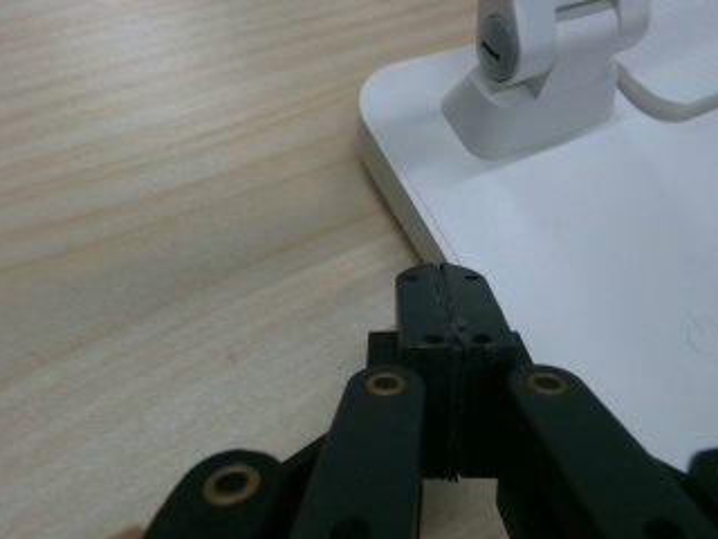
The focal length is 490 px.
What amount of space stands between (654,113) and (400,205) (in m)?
0.081

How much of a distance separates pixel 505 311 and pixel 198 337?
0.219ft

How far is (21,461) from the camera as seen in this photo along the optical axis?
0.098 m

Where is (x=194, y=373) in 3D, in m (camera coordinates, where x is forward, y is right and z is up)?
(0.107, -0.035, -0.022)

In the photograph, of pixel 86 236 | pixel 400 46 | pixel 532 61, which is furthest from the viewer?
pixel 400 46

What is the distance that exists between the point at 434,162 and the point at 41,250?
95 mm

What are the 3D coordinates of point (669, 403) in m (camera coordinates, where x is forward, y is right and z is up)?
(0.086, 0.058, -0.025)

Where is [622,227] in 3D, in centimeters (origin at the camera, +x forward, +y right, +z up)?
(12.0, 6.8, 1.1)

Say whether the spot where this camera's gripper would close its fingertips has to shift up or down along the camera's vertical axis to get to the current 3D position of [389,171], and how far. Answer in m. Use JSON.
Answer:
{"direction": "up", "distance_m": 0.032}

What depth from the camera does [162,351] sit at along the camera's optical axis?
0.109 metres

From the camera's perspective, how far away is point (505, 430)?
0.070m

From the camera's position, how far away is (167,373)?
10.7 cm

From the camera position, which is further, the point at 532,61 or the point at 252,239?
the point at 252,239

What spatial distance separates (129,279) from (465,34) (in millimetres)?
132

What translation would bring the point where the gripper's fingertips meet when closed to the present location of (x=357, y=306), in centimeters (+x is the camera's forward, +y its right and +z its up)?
(0.4, -1.9, -0.1)

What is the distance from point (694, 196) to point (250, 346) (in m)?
0.122

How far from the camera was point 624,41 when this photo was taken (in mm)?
107

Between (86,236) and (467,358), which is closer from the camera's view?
(467,358)

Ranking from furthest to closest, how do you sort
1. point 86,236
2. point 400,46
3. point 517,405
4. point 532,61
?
point 400,46, point 86,236, point 532,61, point 517,405

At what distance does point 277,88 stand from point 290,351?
8.2 centimetres

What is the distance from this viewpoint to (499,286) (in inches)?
3.79

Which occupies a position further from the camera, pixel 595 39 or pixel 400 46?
pixel 400 46

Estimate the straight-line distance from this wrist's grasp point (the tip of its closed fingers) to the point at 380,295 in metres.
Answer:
0.015

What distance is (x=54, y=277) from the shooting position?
0.379 ft

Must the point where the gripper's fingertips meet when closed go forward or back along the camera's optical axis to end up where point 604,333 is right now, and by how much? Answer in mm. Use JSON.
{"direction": "back", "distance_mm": 21}

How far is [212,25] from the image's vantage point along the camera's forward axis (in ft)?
0.518

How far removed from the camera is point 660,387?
0.087 metres
